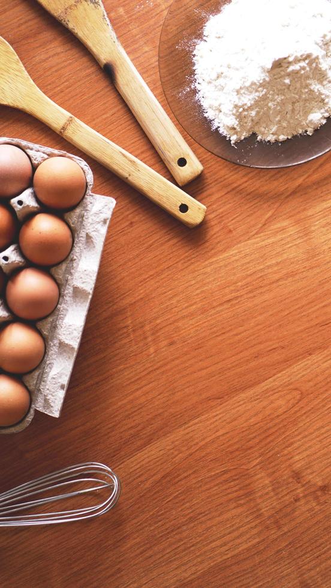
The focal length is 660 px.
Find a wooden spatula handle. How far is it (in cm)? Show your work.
Pixel: (117, 160)
Opposite edges: (31, 99), (202, 219)
Size in the image = √((202 - 31)² + (219 - 99)²) = 209 px
Real size ≈ 19.2 cm
Distance = focal length · real size / size in the image = 660 · 19.2 / 209 = 60.6 cm
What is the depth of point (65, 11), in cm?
60.8
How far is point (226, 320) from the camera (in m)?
0.634
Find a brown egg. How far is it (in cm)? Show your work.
Pixel: (59, 183)
Opposite edges: (41, 163), (78, 202)
Size in the image = √((78 - 41)² + (202 - 163)²) = 54 px
Real size ≈ 4.4 cm
Distance = focal length · real size / size in the image = 660 · 4.4 / 54 = 53.8 cm
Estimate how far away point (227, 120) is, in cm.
59.6
